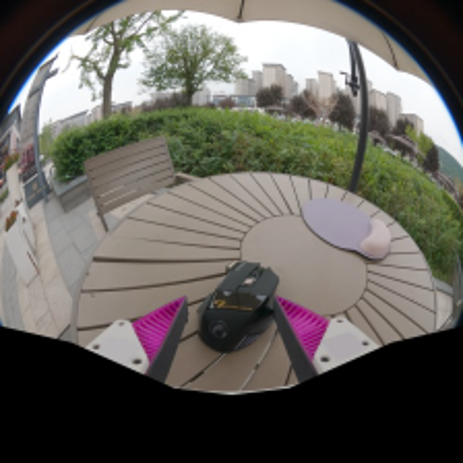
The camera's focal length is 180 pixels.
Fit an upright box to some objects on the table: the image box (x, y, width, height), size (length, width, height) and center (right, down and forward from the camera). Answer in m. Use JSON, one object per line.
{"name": "black computer mouse", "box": [198, 260, 81, 93], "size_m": [0.116, 0.072, 0.046], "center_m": [0.013, 0.085, 0.193]}

